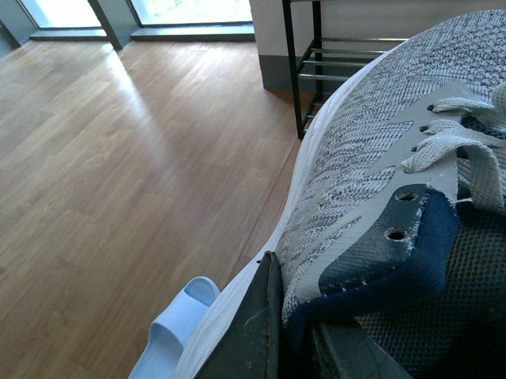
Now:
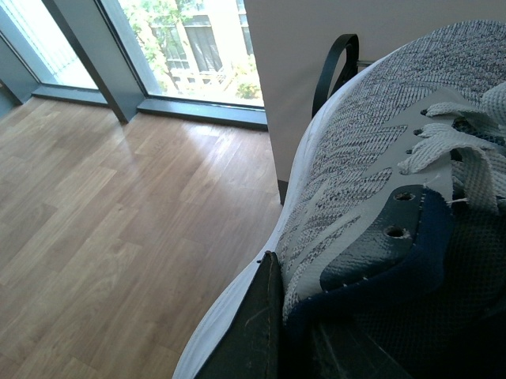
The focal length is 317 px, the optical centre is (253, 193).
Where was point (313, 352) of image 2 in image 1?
on the gripper
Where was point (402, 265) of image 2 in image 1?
on the gripper
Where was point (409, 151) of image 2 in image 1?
moved
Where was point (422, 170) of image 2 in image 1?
moved
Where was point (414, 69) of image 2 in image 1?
moved
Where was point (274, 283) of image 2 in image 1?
on the gripper
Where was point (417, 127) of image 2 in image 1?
moved
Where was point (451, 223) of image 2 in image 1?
on the gripper
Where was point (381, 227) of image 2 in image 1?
on the gripper
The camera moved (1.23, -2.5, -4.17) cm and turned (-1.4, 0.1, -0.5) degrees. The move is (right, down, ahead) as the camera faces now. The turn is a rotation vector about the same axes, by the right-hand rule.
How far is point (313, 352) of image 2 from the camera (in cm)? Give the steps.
In image 1: it moves with the camera, so can't triangulate
Depth ≈ 6.5 cm
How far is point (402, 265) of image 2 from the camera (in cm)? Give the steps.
In image 1: it moves with the camera, so can't triangulate
Depth ≈ 6.5 cm
